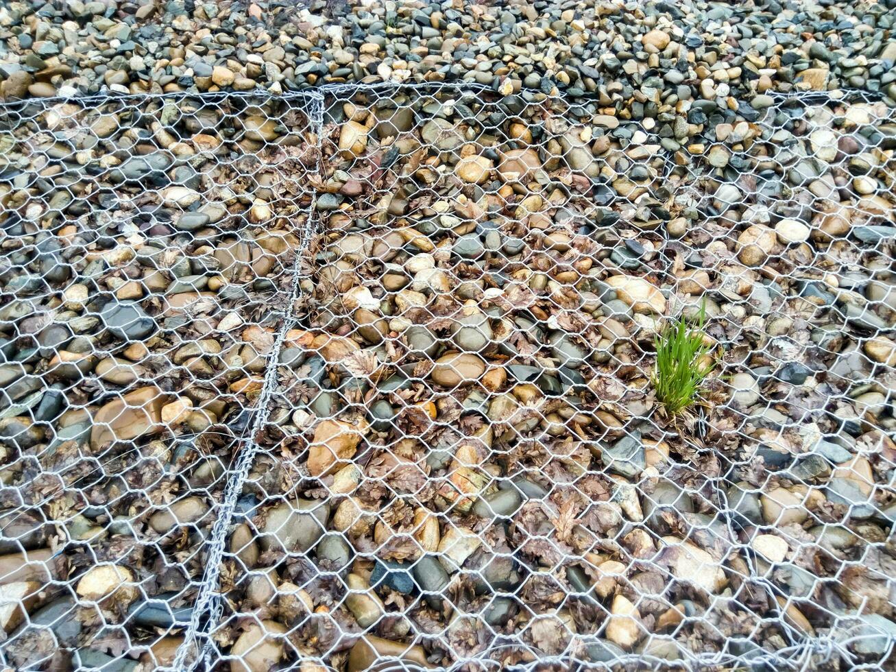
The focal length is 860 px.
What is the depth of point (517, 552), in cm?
125.9
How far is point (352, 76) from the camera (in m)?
1.788
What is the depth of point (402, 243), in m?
1.610
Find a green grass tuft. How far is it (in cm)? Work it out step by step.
Pixel: (680, 364)
Edge pixels: (672, 415), (700, 306)
Span in the image = sqrt((700 - 672)^2 + (415 - 306)^2) = 113 px
Real span ≈ 18.2 cm
Depth = focal length * real span / span in the image = 860 * 18.2 / 113 = 138.5 cm
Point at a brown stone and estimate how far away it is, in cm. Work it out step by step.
Pixel: (129, 417)
Edge pixels: (90, 437), (166, 396)
Span in the image = sqrt((166 - 90)^2 + (437 - 396)^2) = 86 px
Real span ≈ 13.9 cm
Depth = focal length * real span / span in the image = 860 * 13.9 / 86 = 139.0 cm
